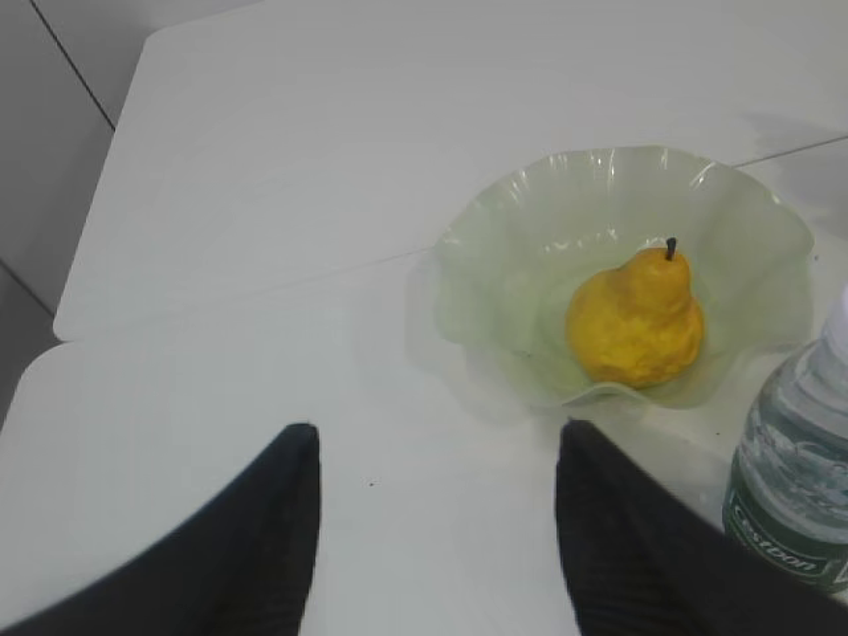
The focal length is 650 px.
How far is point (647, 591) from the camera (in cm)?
7.8
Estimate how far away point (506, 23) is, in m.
0.733
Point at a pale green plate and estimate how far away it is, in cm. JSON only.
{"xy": [502, 265], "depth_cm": 45.1}
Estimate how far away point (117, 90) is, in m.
0.983
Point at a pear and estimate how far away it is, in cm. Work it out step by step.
Location: (636, 318)
Opposite edges: (574, 358), (695, 296)
Span in the image = √((695 − 574)² + (358 − 296)²) = 136 px
Physical span ≈ 7.2 cm
Depth = focal length × physical span ÷ span in the image = 650 × 7.2 ÷ 136 = 34.4 cm
